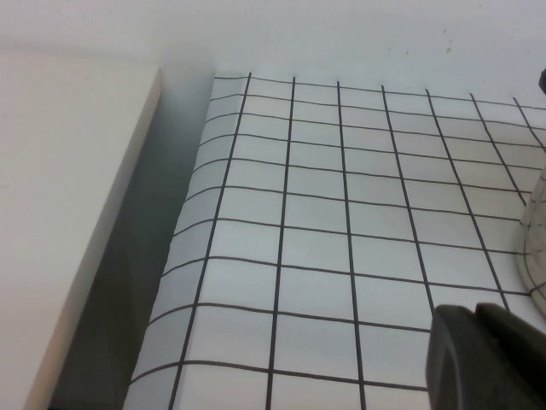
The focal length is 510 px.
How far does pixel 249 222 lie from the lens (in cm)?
36.0

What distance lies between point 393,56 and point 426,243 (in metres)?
0.26

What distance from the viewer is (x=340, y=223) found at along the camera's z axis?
1.206 feet

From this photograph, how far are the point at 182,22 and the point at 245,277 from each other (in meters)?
0.32

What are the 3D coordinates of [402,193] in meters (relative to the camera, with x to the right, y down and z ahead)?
(0.100, -0.011, 0.400)

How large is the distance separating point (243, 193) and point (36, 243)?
0.14m

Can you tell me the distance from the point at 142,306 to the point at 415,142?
46.8 cm

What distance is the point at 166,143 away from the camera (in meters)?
0.61

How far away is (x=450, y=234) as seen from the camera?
0.37 meters

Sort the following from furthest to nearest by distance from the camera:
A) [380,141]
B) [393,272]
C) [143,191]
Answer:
[143,191]
[380,141]
[393,272]

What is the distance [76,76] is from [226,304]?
0.33 meters

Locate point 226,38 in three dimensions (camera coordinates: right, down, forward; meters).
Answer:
(-0.050, -0.175, 0.535)

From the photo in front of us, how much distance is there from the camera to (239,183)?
39.5cm

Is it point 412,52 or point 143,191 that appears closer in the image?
point 412,52

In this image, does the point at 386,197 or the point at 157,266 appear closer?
the point at 386,197

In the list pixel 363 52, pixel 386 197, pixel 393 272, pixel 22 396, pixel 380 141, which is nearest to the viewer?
pixel 22 396

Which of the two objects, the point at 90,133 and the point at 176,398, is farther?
the point at 90,133

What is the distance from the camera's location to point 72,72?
1.694 feet

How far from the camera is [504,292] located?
0.33 metres

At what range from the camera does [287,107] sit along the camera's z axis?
493 millimetres

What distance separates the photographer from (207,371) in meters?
0.27

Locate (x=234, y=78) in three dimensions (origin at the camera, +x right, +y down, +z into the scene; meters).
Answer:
(-0.042, -0.134, 0.532)

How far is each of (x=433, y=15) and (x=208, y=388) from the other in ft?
1.44
